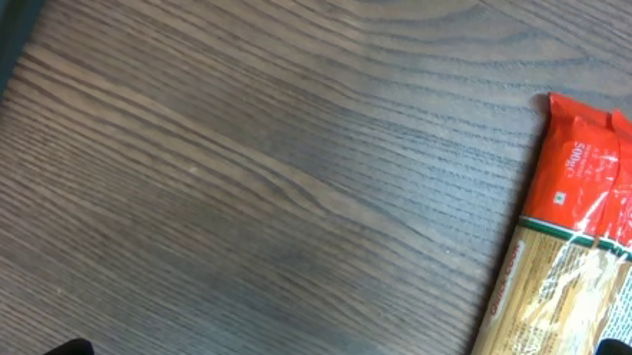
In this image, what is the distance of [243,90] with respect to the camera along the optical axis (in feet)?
0.844

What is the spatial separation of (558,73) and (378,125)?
0.102 m

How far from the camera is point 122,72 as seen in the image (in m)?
0.261

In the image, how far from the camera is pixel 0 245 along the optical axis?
0.264 meters

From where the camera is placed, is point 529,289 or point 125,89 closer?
point 529,289

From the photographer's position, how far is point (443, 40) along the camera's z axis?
252mm

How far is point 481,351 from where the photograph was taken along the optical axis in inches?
9.08

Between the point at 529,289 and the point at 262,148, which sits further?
the point at 262,148

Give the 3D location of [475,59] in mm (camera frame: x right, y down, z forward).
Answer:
(86, -64, 251)

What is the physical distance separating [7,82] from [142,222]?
10.6 centimetres

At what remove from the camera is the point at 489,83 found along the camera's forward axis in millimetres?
250

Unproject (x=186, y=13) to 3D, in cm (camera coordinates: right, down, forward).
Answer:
(-7.0, -8.9, 26.0)

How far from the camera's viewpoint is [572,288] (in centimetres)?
21.3

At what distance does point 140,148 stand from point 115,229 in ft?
0.156

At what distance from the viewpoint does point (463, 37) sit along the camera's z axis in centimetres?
25.1

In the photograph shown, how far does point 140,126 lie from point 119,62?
3.7 centimetres

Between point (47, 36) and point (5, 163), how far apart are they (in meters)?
0.074

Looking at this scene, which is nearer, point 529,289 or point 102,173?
point 529,289

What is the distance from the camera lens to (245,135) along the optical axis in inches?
10.12

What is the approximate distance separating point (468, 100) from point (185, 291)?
18.7 centimetres

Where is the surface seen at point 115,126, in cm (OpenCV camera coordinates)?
(-11.0, -2.8, 26.1)
